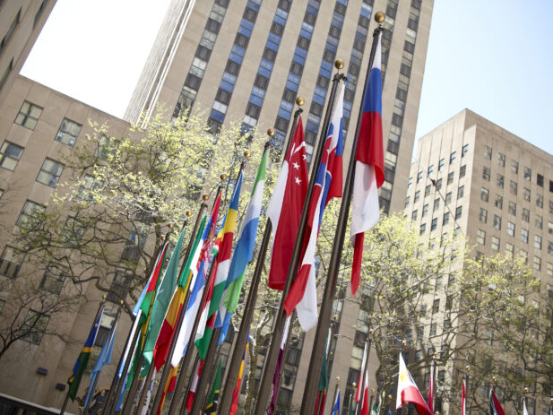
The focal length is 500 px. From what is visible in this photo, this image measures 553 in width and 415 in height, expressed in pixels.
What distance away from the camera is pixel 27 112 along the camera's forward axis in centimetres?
3623

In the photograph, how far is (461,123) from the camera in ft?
223

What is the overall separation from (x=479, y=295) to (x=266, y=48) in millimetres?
32341

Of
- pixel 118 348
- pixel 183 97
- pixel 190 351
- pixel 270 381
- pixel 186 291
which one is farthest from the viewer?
pixel 183 97

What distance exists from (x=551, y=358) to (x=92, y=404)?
27.9 metres

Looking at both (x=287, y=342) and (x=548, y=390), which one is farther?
(x=548, y=390)

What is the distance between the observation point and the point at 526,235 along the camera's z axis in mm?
62184

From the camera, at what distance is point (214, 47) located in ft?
165

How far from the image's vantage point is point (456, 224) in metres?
59.7

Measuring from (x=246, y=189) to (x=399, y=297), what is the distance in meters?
16.8

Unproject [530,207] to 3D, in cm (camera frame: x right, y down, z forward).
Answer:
(3251, 0, 6434)

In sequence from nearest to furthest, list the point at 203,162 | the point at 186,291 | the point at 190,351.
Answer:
the point at 190,351 < the point at 186,291 < the point at 203,162

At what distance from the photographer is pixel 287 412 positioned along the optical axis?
1556 inches

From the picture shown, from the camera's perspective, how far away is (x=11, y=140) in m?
35.1

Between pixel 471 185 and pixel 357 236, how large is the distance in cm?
5801

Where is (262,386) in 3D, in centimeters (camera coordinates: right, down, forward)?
(-19, 236, 661)

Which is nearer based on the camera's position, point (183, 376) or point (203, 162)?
point (183, 376)

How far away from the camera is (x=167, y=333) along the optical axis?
12490 mm

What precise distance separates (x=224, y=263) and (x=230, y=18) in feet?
153

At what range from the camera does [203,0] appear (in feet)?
170

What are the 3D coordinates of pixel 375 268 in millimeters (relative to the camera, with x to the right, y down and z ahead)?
(5511, 3377, 27802)

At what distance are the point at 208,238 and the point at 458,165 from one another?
5796 cm

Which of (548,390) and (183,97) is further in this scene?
(183,97)
